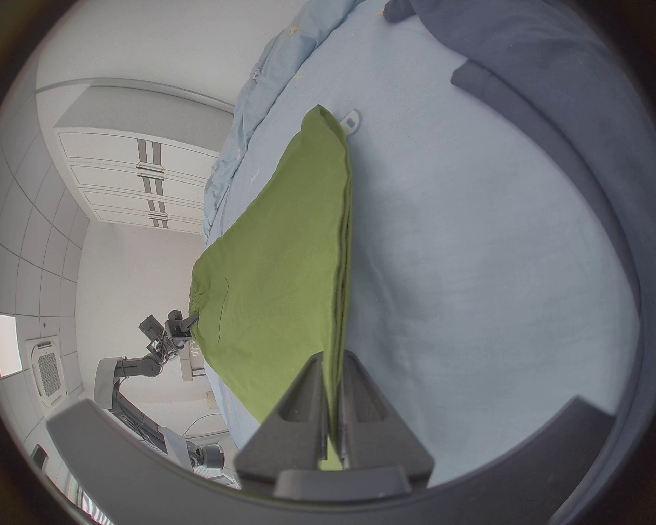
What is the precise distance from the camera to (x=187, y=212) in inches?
62.90

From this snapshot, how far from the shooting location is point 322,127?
11.2cm

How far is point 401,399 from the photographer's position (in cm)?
7.3

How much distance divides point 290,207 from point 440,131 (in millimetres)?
124

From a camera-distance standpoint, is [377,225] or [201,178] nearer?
[377,225]

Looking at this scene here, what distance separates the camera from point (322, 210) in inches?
4.73

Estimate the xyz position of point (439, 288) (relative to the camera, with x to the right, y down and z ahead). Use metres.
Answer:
(0.049, 0.011, 0.070)

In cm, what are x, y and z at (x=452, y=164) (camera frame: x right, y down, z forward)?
(6.0, -4.7, 6.7)

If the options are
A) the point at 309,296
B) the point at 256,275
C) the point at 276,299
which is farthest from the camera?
the point at 256,275

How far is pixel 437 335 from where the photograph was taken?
2.65 inches

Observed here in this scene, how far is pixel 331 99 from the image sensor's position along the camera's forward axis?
0.475 feet

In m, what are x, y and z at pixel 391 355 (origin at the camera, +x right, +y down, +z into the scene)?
(0.033, 0.048, 0.083)

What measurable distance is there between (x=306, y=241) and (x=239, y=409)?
415 mm

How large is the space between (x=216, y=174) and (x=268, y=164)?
571 millimetres

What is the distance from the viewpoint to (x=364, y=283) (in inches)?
3.96

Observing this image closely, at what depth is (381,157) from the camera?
9.8 cm

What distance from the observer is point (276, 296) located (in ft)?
0.513

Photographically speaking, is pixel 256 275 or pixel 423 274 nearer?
pixel 423 274

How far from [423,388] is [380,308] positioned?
0.152 ft

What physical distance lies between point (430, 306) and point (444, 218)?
4.1cm

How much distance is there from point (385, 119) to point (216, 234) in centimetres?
78.6

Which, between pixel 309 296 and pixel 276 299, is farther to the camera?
pixel 276 299

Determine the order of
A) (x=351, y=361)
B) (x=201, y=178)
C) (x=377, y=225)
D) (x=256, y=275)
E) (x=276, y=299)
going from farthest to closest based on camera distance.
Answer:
(x=201, y=178), (x=256, y=275), (x=276, y=299), (x=377, y=225), (x=351, y=361)
